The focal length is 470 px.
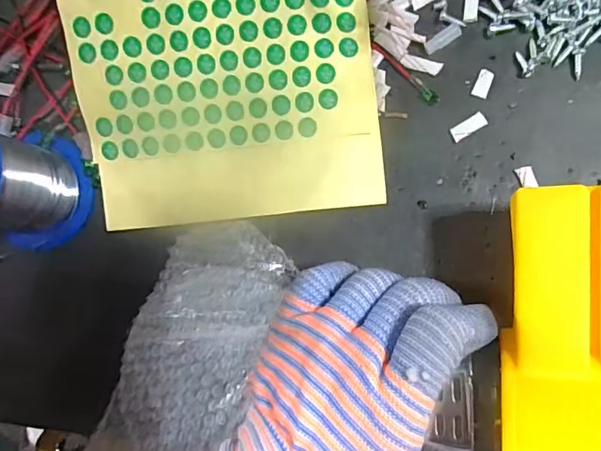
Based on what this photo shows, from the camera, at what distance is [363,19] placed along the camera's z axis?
24.4cm

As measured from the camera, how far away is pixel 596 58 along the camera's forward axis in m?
0.22

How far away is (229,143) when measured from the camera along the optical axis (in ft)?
0.85

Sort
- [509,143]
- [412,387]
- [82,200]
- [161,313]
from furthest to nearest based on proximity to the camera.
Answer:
1. [82,200]
2. [161,313]
3. [509,143]
4. [412,387]

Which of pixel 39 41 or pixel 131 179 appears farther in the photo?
pixel 39 41

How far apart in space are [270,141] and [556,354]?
0.17 meters

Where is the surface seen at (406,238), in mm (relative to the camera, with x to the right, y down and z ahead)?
(55, 7, 235)

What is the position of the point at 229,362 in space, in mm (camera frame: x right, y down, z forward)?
(-34, 68, 233)

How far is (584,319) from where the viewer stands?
0.533ft

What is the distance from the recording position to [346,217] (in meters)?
0.24

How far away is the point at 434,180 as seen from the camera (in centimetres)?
23.4

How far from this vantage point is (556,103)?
223mm

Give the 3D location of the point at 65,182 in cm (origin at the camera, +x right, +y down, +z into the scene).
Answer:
(-12.8, -2.2, 28.3)

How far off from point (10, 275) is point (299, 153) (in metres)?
0.18

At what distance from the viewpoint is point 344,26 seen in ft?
0.79

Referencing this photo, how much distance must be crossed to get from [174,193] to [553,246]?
193 mm

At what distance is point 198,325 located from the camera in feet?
0.78

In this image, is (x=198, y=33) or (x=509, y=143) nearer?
(x=509, y=143)

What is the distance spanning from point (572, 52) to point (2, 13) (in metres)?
0.33

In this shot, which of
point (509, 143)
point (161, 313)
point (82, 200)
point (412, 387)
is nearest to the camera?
point (412, 387)

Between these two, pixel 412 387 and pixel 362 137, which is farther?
pixel 362 137

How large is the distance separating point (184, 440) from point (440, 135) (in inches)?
7.98

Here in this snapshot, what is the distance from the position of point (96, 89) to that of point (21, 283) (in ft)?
0.39
